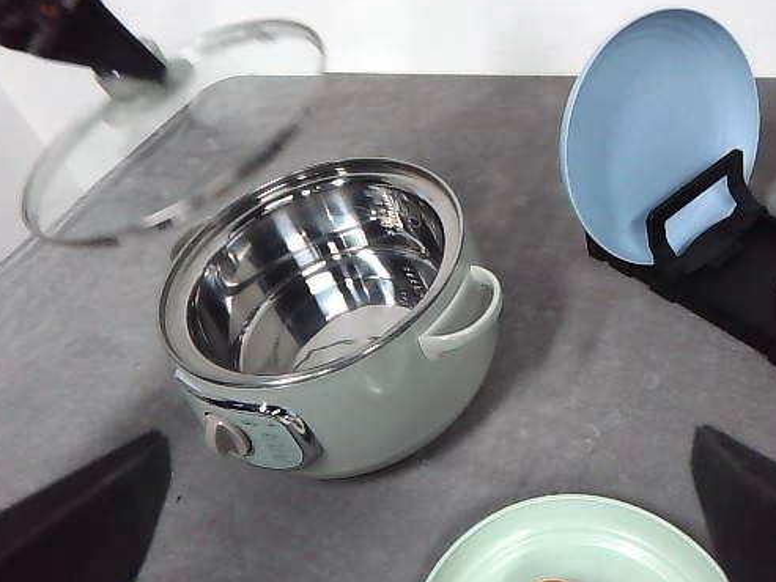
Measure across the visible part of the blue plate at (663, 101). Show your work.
Real span: about 19.1 cm
Edges: (572, 202), (741, 54)
Span in the image = sqrt((741 - 572)^2 + (202 - 54)^2) = 225 px
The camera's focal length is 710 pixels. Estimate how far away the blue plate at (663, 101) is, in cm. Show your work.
Depth = focal length * real span / span in the image = 710 * 19.1 / 225 = 60.3 cm
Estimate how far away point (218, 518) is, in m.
0.55
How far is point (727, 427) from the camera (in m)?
0.50
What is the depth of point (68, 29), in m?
0.47
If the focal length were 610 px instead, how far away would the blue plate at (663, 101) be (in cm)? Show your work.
Depth = focal length * real span / span in the image = 610 * 19.1 / 225 = 51.8 cm
